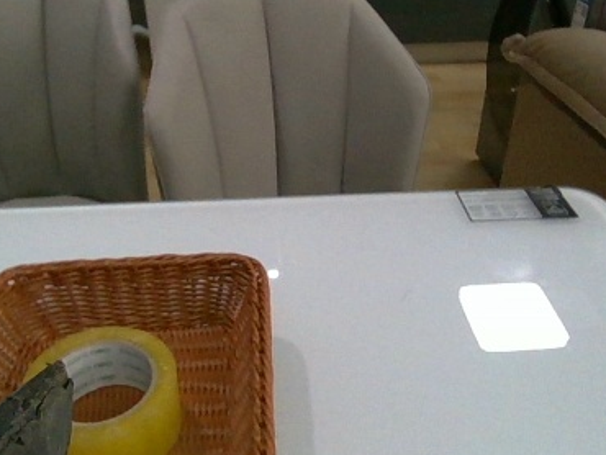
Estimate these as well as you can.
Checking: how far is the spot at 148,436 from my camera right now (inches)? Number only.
18.1
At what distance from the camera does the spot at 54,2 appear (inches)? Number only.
43.8
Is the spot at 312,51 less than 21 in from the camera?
no
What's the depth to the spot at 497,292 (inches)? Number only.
27.8
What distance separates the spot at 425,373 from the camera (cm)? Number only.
59.4
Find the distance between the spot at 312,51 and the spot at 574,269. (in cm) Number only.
52.5
